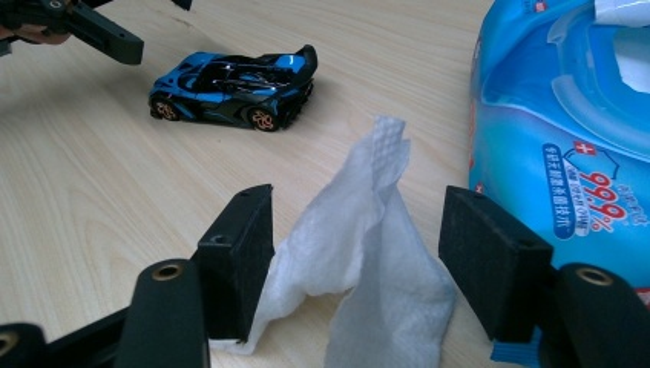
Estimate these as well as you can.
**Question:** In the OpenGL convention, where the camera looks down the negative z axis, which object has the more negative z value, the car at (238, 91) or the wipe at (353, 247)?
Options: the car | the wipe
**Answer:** the car

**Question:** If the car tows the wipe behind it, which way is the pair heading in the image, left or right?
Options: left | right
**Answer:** left

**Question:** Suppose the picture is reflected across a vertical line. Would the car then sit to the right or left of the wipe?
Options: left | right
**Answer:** right

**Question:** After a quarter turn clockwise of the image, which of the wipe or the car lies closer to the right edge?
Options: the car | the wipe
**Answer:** the car

